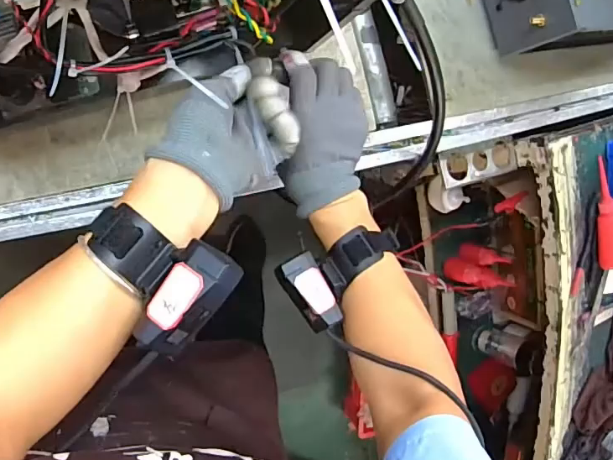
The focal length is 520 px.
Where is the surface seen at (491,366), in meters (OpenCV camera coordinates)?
(0.472, 0.328, 1.183)

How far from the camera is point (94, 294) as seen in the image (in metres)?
0.279

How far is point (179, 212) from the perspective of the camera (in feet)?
1.027

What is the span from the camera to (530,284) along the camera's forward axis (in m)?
1.060

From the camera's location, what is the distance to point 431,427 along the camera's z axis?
1.168 feet

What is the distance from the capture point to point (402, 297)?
1.425 feet

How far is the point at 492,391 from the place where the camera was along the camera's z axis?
1.148 metres

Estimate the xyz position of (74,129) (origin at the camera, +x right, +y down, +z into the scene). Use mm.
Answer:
(-248, -109, 508)

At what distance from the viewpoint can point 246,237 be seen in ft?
4.322

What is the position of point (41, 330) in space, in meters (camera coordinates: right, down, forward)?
(-0.146, 0.061, 0.262)

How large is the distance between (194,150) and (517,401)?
3.847 feet

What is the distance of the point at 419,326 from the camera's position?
423mm

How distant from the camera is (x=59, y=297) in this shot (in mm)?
272
